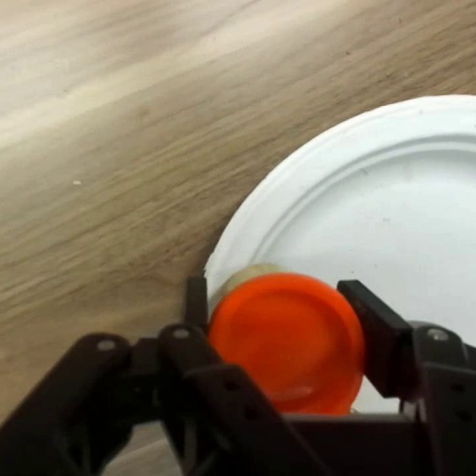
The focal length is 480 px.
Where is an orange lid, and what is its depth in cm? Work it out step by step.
Location: (285, 332)
Endpoints: (238, 285), (356, 395)
Size in pixels = sqrt((356 - 238)^2 + (395 - 285)^2) = 161 px
Actual size: about 4.8 cm
Depth = focal length * actual size / size in pixels = 480 * 4.8 / 161 = 14.3 cm
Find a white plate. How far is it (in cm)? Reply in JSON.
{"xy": [438, 200], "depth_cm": 22.3}
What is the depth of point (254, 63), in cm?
21.1
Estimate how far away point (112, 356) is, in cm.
11.3
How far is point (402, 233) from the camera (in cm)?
22.4
